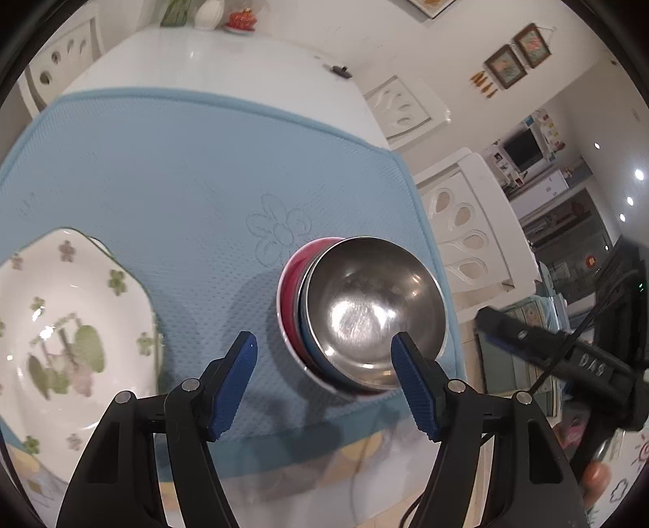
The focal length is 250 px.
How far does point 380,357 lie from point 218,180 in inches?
9.40

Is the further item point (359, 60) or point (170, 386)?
point (359, 60)

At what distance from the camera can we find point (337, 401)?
0.21m

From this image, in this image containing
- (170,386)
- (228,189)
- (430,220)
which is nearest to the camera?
(170,386)

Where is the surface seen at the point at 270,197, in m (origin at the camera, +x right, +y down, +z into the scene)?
(-0.058, -0.084, 0.272)

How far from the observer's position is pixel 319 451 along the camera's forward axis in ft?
0.61

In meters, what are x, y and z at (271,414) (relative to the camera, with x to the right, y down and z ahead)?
(-0.042, 0.122, 0.181)

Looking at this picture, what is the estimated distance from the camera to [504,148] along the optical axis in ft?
8.24

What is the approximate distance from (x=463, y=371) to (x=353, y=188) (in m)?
0.34

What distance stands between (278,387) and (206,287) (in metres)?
0.11

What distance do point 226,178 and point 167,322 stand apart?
0.17 metres

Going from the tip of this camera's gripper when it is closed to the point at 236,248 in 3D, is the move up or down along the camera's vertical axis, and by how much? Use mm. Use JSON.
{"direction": "up", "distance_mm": 56}

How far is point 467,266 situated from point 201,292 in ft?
1.58

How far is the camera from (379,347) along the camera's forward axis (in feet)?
0.57

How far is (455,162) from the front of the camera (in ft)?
1.50

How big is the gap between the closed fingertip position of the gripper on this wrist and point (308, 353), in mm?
24

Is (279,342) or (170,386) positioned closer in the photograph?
(170,386)

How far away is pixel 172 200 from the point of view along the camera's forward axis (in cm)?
20.8

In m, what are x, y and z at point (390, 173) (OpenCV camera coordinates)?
(0.132, -0.184, 0.430)

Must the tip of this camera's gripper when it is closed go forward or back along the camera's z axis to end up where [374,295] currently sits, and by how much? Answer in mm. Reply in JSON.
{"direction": "forward", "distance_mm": 58}

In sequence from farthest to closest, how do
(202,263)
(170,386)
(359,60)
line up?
(359,60)
(202,263)
(170,386)

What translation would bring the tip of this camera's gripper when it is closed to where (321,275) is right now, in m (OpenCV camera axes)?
(0.001, -0.031, 0.039)

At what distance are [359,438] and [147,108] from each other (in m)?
0.49

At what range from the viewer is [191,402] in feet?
0.21

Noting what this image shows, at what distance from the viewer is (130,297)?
127mm

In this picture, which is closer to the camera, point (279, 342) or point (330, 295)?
point (330, 295)

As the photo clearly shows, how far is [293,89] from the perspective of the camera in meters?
0.42
